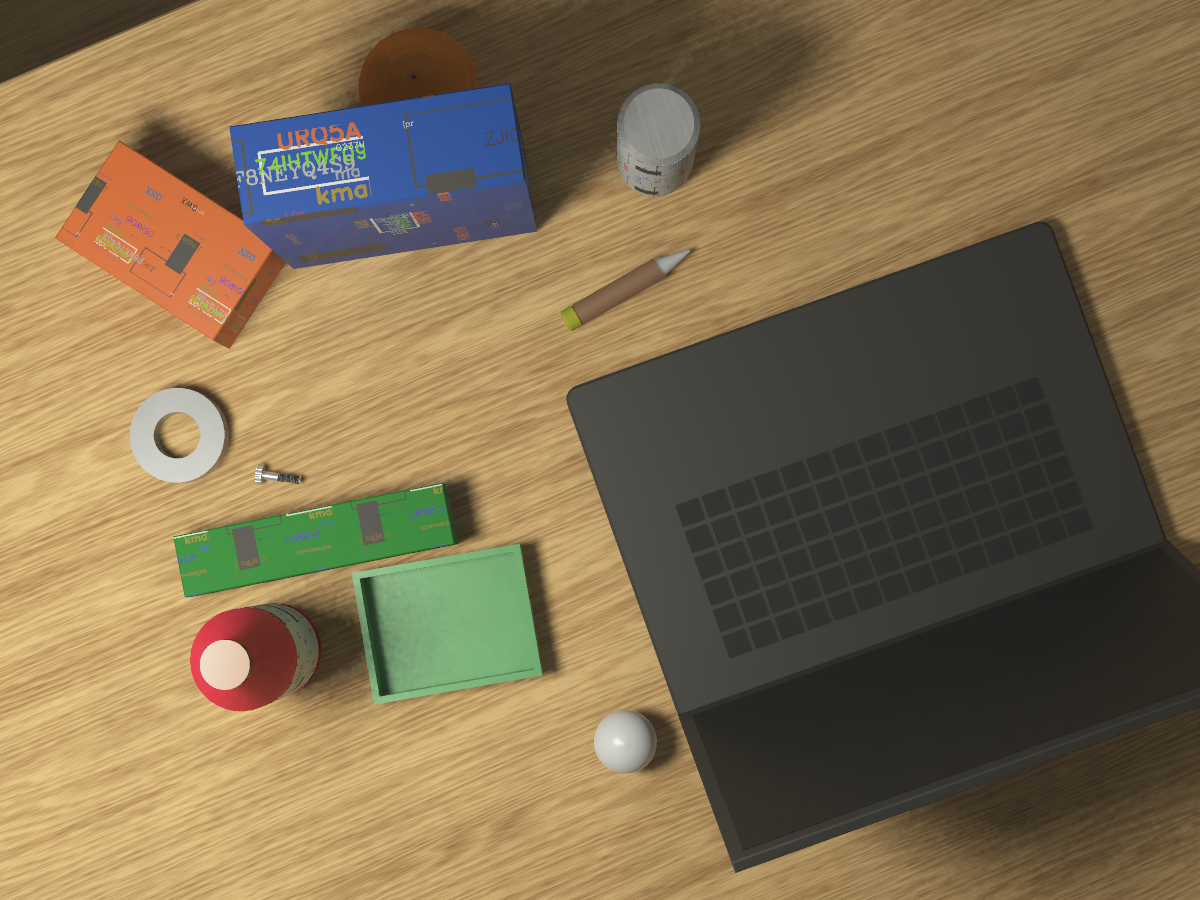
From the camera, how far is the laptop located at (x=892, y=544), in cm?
156 centimetres, roughly.
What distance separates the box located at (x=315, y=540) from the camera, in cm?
154 centimetres or so.
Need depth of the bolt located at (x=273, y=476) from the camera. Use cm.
The depth is 157 centimetres.
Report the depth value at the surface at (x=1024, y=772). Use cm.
Estimated at 157 centimetres.
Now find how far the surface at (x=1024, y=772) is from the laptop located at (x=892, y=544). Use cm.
Straight line: 18 centimetres.
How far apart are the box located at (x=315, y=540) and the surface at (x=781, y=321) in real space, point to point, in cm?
Best guess: 35 centimetres.
